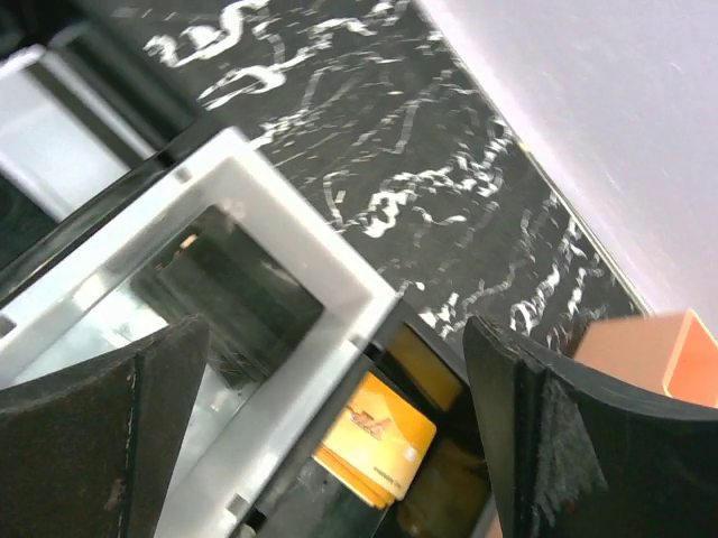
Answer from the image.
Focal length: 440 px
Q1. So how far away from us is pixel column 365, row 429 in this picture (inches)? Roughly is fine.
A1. 11 in

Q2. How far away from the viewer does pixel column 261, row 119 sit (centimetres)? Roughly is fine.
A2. 30 cm

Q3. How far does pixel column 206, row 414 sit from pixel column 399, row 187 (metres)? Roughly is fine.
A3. 0.21 m

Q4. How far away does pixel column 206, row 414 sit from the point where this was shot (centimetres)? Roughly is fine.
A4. 25 cm

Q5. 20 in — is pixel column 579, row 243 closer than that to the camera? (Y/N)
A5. Y

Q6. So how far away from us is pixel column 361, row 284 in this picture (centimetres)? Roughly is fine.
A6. 23 cm

